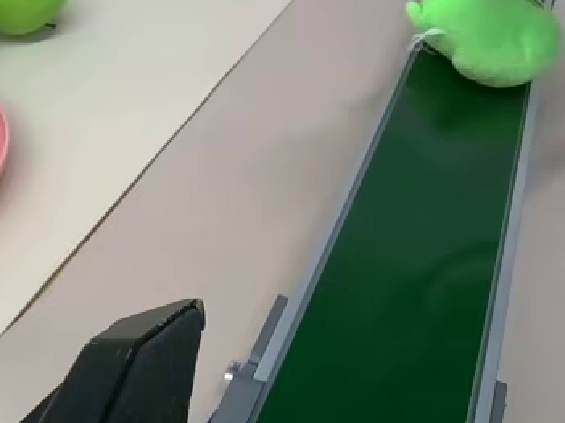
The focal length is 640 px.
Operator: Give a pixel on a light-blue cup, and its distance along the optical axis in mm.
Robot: No light-blue cup in this image
Operator: If you measured straight from the toy at [485, 26] to the spot at pixel [4, 190] with a ruler, what would you get (mm)? Leave out the unit.
Robot: 307
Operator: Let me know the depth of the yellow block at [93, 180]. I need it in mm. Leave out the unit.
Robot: No yellow block visible
